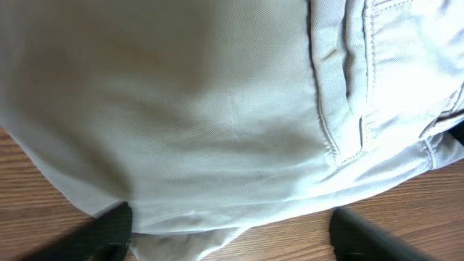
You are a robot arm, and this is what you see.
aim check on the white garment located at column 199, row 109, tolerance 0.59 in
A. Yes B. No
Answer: B
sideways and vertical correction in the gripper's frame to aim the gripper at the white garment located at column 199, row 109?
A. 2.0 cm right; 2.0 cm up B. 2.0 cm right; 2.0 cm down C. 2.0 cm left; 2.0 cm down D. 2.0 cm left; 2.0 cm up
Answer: D
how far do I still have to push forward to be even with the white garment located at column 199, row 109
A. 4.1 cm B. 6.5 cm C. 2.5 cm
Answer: B
